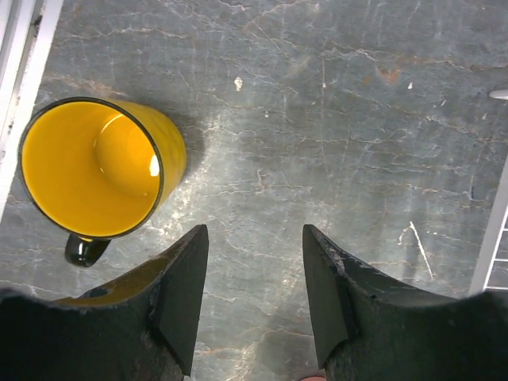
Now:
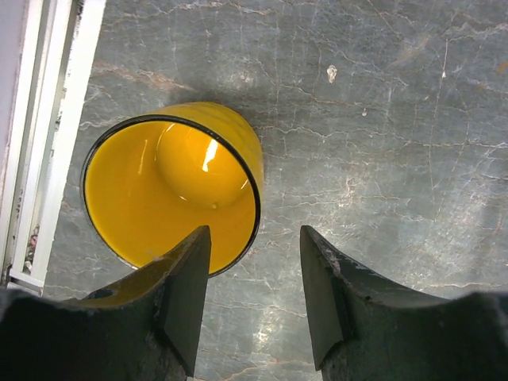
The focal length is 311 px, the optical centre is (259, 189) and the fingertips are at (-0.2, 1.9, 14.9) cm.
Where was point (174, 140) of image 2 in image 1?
[110, 136]
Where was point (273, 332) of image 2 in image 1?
[205, 319]
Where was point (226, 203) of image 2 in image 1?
[155, 191]
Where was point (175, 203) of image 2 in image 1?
[111, 190]
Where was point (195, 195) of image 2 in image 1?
[129, 184]
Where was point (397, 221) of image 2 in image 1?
[303, 207]
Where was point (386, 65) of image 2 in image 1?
[280, 77]
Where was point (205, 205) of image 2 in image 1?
[138, 193]
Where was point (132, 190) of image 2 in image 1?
[73, 180]
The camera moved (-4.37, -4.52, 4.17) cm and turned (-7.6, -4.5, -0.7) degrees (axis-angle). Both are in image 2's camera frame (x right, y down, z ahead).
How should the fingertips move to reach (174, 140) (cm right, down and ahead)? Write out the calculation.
Same point in image 1: (110, 136)
Lens distortion: small
Without the rotation = (110, 136) rotated by (7.6, 4.5, 0.7) degrees = (136, 93)
Parallax in y = 93 - 140 = -47 px
Pixels from centre = 93 - 189 = -96 px
Depth = (focal length · move down - pixels from centre · move ahead) / parallax = (311 · (-4.52) - (-96) · 4.17) / (-47) = (-1405.72 - (-400.32)) / (-47) = -1005.4 / (-47) = 21.4 cm
Right of the camera = (x - centre x) · depth / focal length = (174 - 259) · 21.4 / 311 = -5.8 cm
Down from the camera = (y - centre y) · depth / focal length = (140 - 189) · 21.4 / 311 = -3.4 cm
From the fingertips = (right, down, depth) - fingertips = (-5.8, -3.4, 21.4) - (-0.2, 1.9, 14.9) = (-5.6, -5.3, 6.5) cm
Is that point where the fingertips would close? no
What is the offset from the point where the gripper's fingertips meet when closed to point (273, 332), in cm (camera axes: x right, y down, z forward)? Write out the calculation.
Same point in image 1: (205, 319)
Lens distortion: small
Without the rotation = (205, 319) rotated by (7.6, 4.5, 0.7) degrees = (230, 271)
Parallax in y = 271 - 332 = -61 px
Pixels from centre = 271 - 189 = 82 px
Depth = (focal length · move down - pixels from centre · move ahead) / parallax = (311 · (-4.52) - 82 · 4.17) / (-61) = (-1405.72 - 341.94) / (-61) = -1747.66 / (-61) = 28.7 cm
Right of the camera = (x - centre x) · depth / focal length = (273 - 259) · 28.7 / 311 = 1.3 cm
Down from the camera = (y - centre y) · depth / focal length = (332 - 189) · 28.7 / 311 = 13.2 cm
From the fingertips = (right, down, depth) - fingertips = (1.3, 13.2, 28.7) - (-0.2, 1.9, 14.9) = (1.5, 11.3, 13.8) cm
Is that point where the fingertips would close? no
